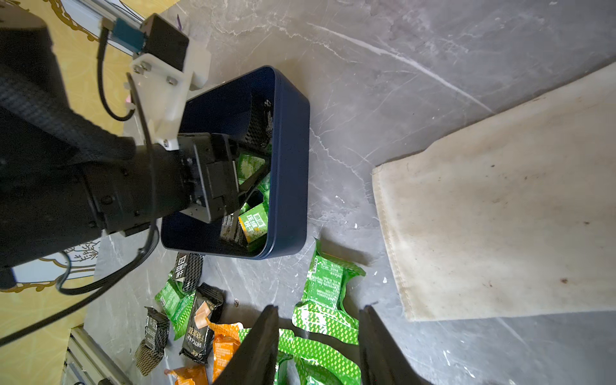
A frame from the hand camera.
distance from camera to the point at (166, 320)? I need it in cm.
33.7 cm
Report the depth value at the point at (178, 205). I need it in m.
0.188 m
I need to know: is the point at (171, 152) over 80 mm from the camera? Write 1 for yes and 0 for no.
1
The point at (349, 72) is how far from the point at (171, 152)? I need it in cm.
19.9 cm
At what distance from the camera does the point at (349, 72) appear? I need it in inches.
9.7 in
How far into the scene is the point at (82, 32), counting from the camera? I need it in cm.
52.3 cm
